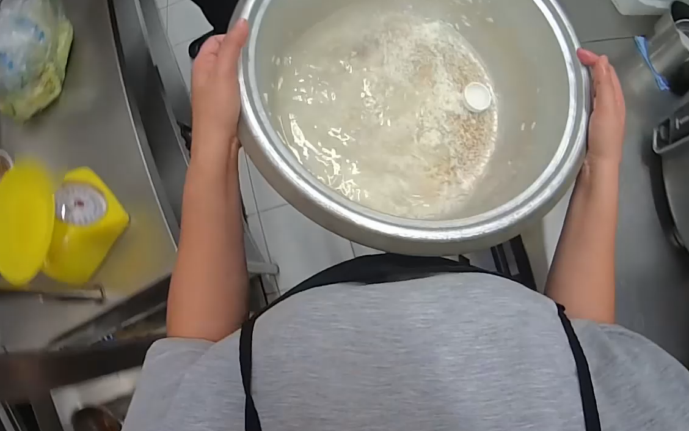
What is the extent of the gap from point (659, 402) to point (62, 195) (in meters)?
0.743

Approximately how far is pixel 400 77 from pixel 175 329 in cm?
40.3

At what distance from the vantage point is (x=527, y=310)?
217mm

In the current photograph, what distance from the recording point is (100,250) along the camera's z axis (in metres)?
0.513

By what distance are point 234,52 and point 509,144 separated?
14.18 inches

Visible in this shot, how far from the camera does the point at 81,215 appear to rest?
47.6 cm

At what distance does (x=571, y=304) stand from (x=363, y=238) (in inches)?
8.88

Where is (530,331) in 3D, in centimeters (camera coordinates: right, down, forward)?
(11.3, 7.4, 20.3)

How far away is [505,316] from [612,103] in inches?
9.56

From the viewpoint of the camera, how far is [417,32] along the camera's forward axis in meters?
0.481

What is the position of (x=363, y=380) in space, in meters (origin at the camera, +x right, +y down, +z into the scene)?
(0.010, 0.093, 0.197)

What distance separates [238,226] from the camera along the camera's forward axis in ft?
1.081

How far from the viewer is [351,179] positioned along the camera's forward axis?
1.458ft

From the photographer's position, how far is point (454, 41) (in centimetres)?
48.9

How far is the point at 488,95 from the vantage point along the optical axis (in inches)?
18.57

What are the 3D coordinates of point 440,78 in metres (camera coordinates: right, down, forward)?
(0.130, -0.185, 0.475)

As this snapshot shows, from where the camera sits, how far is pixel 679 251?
464 mm
